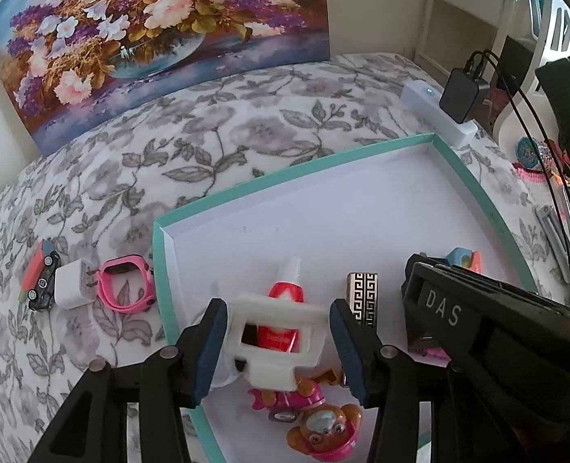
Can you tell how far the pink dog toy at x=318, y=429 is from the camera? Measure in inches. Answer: 4.1
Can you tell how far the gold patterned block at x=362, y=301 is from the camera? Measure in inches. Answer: 6.2
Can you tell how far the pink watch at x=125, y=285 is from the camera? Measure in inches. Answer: 7.4
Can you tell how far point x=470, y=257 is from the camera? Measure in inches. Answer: 6.3
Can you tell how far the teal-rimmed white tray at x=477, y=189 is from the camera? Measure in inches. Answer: 7.4
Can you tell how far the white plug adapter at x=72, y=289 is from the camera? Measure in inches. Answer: 6.3
